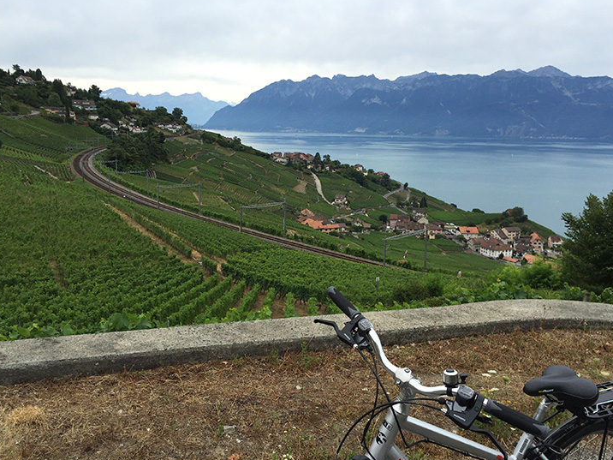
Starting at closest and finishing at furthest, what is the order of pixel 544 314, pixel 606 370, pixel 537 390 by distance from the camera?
1. pixel 537 390
2. pixel 606 370
3. pixel 544 314

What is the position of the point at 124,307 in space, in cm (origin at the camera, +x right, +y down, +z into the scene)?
(-807, 342, 1843)

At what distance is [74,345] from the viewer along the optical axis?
3.78 metres

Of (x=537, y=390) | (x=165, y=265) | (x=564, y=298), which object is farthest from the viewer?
(x=165, y=265)

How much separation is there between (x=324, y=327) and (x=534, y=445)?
8.95ft

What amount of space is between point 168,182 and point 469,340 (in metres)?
79.6

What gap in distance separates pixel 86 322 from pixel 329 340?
50.5ft

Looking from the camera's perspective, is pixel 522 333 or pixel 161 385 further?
pixel 522 333

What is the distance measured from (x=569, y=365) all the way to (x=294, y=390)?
115 inches

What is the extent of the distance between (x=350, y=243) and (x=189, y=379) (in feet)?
185

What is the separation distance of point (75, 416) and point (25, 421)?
32 cm

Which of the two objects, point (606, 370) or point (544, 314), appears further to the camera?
point (544, 314)

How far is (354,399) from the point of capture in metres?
3.55

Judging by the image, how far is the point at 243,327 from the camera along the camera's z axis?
4320mm

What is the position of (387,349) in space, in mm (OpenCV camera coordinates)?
(867, 1286, 4451)

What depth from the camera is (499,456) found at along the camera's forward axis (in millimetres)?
1795

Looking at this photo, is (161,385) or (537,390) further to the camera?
(161,385)

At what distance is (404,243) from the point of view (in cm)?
7460

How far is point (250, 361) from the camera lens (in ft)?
13.0

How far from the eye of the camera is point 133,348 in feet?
12.3

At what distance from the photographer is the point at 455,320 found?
4768 millimetres

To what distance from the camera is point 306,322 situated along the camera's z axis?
4.52m

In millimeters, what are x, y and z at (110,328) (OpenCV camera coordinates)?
(-2257, 1138, 4797)
